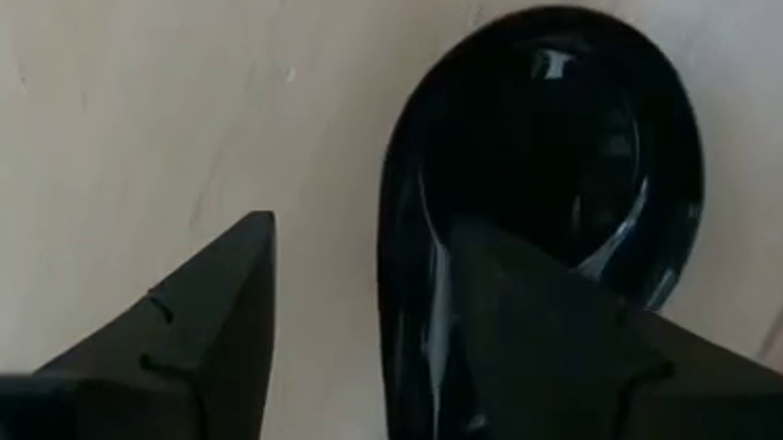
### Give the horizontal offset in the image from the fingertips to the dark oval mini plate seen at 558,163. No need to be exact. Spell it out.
Right by thirty-three millimetres.

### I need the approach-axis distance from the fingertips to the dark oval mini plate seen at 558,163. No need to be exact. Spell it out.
Seven millimetres.

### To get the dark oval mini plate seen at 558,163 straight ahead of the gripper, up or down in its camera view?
Up.

